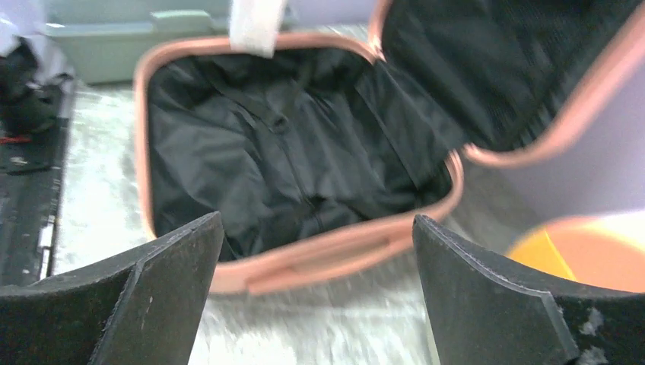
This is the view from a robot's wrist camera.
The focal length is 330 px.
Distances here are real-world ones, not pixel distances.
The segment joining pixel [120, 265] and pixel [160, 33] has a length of 602 mm.
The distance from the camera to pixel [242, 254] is 426 mm.
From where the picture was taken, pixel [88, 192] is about 476 mm away.
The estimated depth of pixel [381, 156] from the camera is 562 mm.
